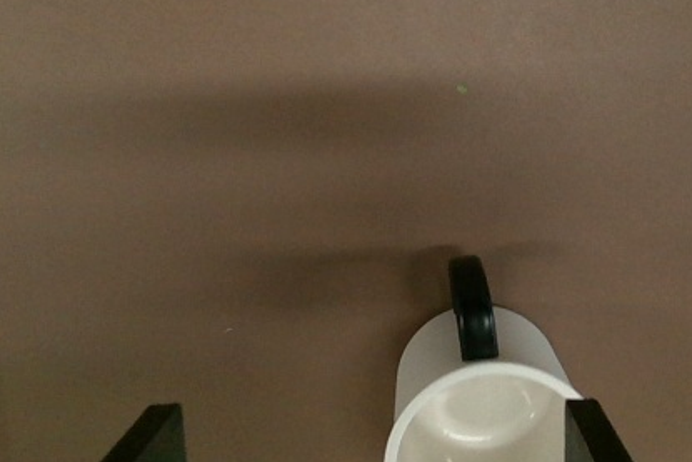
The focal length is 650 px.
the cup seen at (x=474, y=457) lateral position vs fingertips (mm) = 43 right
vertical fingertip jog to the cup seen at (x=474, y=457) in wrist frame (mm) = 114 down
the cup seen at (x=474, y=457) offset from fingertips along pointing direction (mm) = 174
